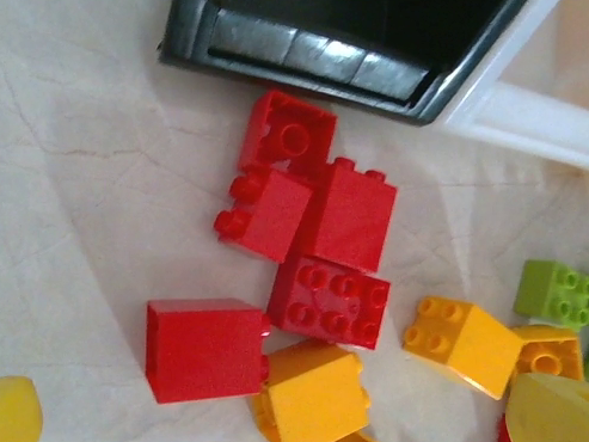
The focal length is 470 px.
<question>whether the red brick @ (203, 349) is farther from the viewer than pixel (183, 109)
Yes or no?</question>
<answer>no</answer>
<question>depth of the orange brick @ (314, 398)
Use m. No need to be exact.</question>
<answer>0.18 meters</answer>
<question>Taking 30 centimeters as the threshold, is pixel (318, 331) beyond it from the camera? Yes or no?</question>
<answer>no</answer>
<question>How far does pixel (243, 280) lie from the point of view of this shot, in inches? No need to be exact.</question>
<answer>8 inches</answer>
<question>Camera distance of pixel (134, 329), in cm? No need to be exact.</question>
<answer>18 centimeters</answer>
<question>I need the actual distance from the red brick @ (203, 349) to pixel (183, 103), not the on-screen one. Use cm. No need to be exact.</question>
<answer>10 centimeters</answer>
